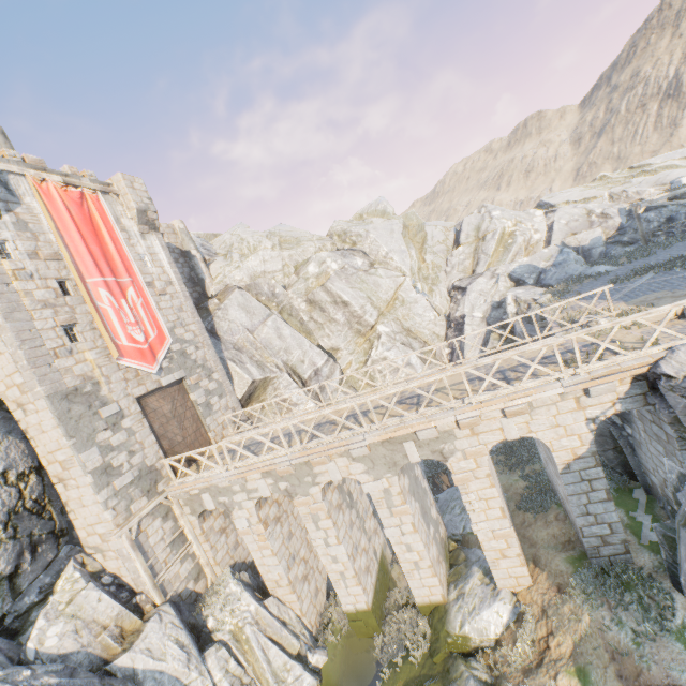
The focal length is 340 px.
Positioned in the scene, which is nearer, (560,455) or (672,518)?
(560,455)

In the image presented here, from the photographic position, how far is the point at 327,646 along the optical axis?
45.8 feet

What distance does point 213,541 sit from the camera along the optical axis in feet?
49.3

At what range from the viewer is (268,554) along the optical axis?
14.0m

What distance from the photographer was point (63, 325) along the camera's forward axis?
42.4 feet

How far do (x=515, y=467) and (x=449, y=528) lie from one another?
14.9 feet

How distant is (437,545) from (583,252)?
23.9 meters

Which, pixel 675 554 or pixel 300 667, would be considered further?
pixel 300 667

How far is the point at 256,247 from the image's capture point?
29.3 metres

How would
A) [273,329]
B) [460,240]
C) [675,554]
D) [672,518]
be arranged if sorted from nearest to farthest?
[675,554], [672,518], [273,329], [460,240]

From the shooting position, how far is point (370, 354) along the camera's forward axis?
26.8 m

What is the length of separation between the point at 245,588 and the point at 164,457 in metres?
6.38

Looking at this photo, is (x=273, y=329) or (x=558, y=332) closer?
(x=558, y=332)

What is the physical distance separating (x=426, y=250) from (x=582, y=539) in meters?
25.4

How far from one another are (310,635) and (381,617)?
3015 mm

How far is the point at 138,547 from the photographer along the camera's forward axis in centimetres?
1266

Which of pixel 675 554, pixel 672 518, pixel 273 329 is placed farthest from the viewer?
pixel 273 329

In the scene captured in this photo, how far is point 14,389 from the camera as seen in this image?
468 inches

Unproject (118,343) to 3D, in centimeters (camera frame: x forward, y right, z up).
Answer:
(1455, -952, -2)

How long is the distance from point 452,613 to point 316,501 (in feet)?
19.5

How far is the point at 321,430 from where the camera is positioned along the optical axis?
13734 millimetres

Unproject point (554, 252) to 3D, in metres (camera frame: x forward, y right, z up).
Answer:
(25.00, 15.43, 6.60)

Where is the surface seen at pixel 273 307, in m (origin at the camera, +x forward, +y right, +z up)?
(27.44, -5.53, 2.87)
